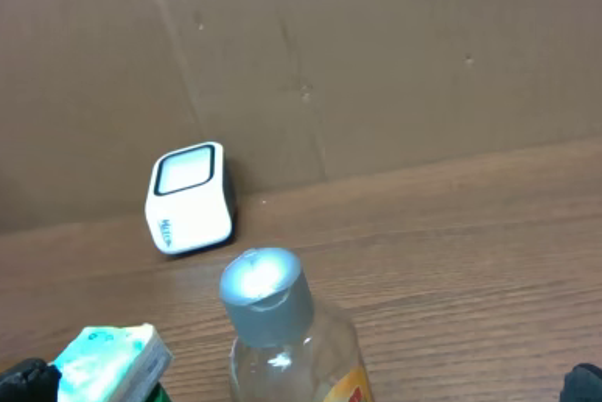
the bottle @ (302,398) depth along approach from fingertips	2.6in
the bottle @ (302,398) horizontal offset from tool tip	0.3in left
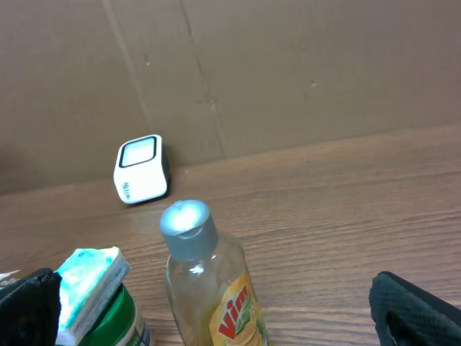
the bottle @ (210,291) depth along approach from fingertips	2.6in
the bottle @ (210,291) horizontal offset from tool tip	0.3in left
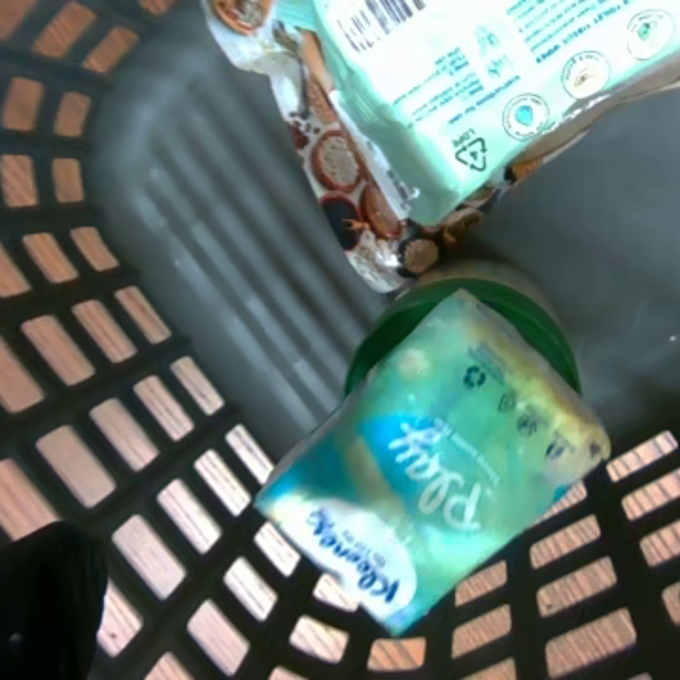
the packet @ (454,446) depth along approach from fingertips	1.8in
the packet @ (454,446) horizontal offset from tool tip	0.6in right
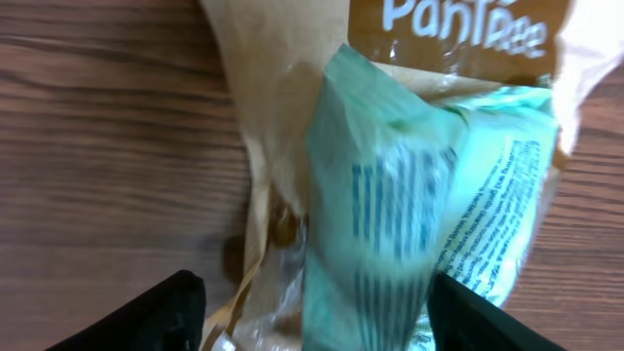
the packet @ (280,37) depth along approach from fingertips	1.9in
the packet @ (280,37) horizontal offset from tool tip	0.4in left
